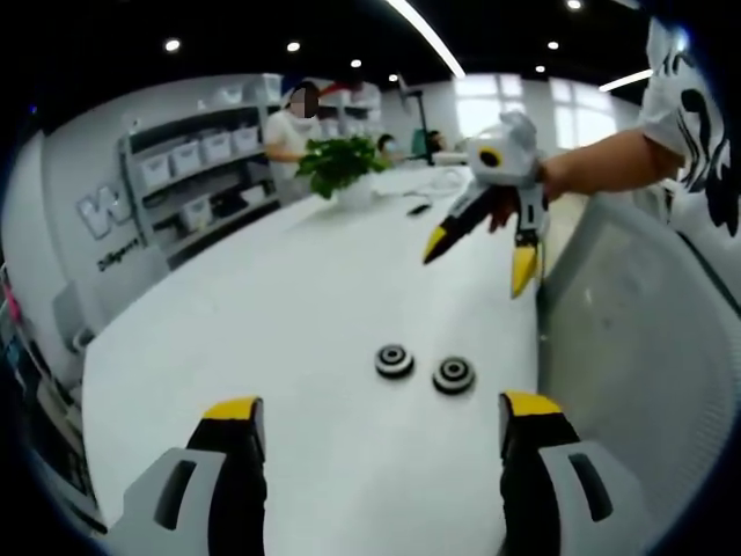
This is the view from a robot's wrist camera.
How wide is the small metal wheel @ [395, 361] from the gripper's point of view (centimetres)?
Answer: 4.1 centimeters
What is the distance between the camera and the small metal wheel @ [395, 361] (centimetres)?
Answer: 25.4 centimeters
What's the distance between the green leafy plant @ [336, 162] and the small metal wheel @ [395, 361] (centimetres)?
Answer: 74.0 centimeters
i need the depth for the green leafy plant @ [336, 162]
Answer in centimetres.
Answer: 77.1 centimeters
